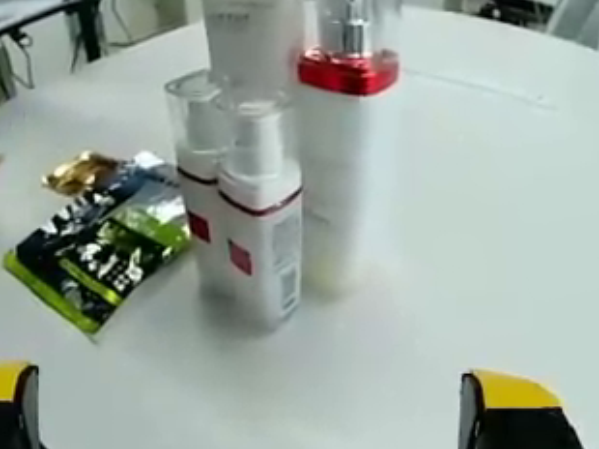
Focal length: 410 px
**distance camera the surface at (511, 337)
(Unit: inches)**
8.1

**If I'm looking through this camera, how far away is the surface at (464, 331)? (Unit: inches)**
8.3

**How far is the surface at (250, 440) from where the picture was taken? (Unit: inches)**
6.5

**How far away does the surface at (545, 397) sit from the point where this was shot? (Unit: inches)**
3.4

**How do the surface at (70, 405) and the surface at (433, 93) compare, which is closer to the camera?**
surface at (70, 405)

